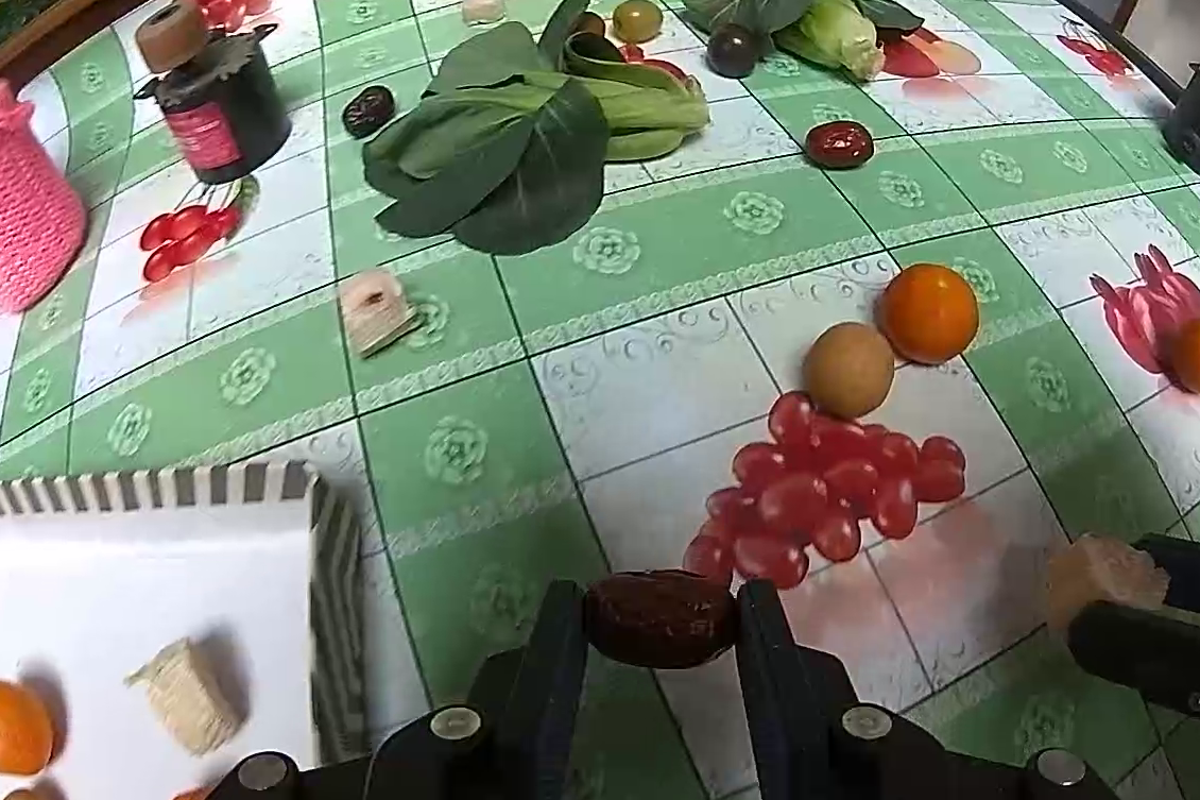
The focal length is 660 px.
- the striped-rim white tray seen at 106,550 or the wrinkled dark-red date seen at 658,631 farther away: The striped-rim white tray
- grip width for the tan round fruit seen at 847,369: 0.029 m
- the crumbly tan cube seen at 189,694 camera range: 0.125 m
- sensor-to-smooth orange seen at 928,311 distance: 0.188 m
